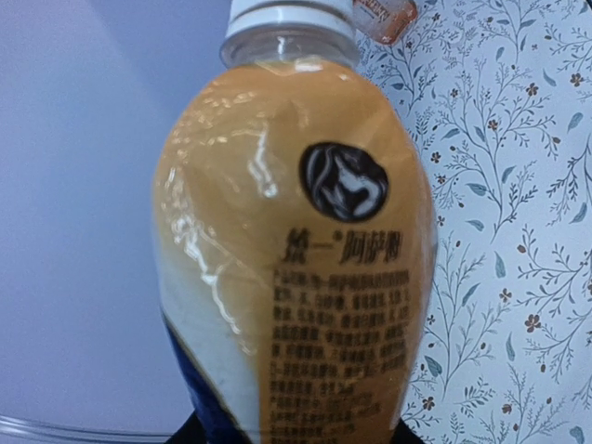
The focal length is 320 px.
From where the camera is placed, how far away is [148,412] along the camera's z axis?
555mm

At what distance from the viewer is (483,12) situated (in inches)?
14.27

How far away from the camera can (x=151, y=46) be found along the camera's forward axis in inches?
24.45

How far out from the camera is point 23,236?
456mm

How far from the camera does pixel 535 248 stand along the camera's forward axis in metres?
0.275

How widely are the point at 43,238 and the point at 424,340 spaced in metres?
0.675

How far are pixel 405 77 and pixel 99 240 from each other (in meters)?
0.649

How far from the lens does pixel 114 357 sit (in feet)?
1.761

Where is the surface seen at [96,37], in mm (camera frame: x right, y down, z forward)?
(-460, -424, 543)

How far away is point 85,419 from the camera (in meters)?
0.476

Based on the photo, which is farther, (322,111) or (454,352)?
(454,352)

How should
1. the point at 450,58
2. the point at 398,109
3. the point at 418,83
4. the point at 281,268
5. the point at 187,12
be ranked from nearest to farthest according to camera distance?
the point at 281,268 → the point at 450,58 → the point at 418,83 → the point at 398,109 → the point at 187,12

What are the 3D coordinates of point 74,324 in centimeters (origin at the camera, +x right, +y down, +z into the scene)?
(-43.6, 20.5, 49.9)

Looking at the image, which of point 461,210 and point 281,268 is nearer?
point 281,268

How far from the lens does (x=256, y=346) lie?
0.042m

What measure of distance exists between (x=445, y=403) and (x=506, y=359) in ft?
0.308

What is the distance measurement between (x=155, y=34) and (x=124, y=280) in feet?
1.898

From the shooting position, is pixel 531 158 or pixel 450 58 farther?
pixel 450 58

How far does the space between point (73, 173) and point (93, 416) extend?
0.511m

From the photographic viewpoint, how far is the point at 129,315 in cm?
56.7

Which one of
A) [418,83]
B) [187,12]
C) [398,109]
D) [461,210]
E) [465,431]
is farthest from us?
[187,12]

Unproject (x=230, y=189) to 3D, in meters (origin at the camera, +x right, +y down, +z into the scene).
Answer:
(-0.009, -0.004, 0.041)

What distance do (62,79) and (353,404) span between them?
763 mm
